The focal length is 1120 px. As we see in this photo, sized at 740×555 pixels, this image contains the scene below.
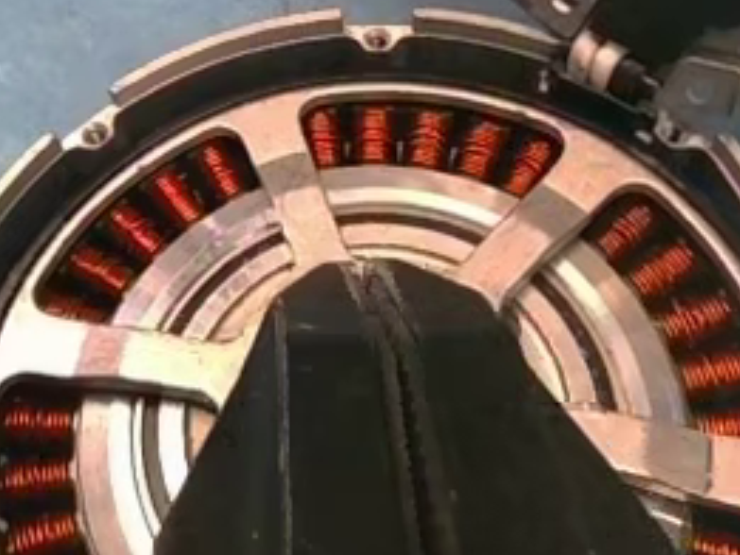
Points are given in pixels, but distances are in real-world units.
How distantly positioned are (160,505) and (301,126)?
45mm

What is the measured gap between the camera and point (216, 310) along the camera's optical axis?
118mm

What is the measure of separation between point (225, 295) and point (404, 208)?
0.022m

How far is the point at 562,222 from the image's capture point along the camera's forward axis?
120mm

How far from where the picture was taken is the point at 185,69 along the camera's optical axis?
12.6 centimetres

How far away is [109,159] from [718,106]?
0.217 feet

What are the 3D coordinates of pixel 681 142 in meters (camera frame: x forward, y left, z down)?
(0.124, -0.033, -0.015)

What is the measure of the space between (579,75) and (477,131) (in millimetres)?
13

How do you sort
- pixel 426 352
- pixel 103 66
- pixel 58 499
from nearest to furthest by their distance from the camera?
pixel 426 352
pixel 58 499
pixel 103 66

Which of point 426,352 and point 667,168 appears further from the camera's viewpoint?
point 667,168

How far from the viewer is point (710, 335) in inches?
4.66

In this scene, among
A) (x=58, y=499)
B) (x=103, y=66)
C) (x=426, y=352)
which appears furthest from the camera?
(x=103, y=66)

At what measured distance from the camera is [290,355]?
0.082m

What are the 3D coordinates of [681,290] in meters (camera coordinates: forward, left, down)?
(0.120, -0.032, 0.001)

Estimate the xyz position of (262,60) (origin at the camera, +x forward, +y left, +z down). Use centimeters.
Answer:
(12.9, 1.3, -2.5)

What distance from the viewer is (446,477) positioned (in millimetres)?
67

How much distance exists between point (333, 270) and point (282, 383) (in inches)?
1.04

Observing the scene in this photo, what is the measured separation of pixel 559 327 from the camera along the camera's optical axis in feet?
0.388

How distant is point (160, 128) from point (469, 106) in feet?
0.116

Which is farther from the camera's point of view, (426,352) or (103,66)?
(103,66)

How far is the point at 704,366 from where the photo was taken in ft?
0.384

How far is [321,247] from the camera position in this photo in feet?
0.395
